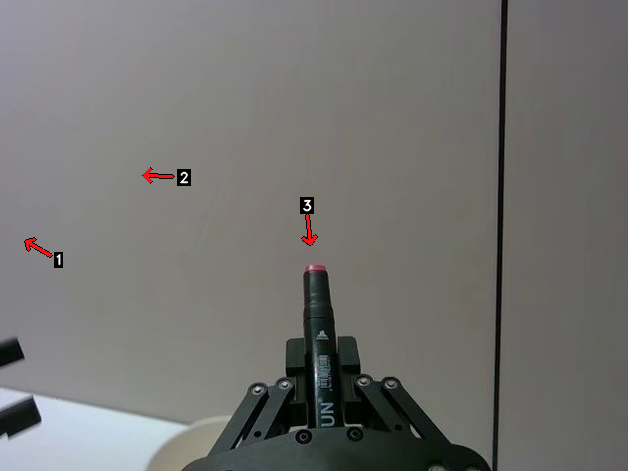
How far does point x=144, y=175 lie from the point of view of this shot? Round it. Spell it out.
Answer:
forty-two centimetres
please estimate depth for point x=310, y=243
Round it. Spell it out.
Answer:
thirty-seven centimetres
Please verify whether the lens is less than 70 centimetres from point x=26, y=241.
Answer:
yes
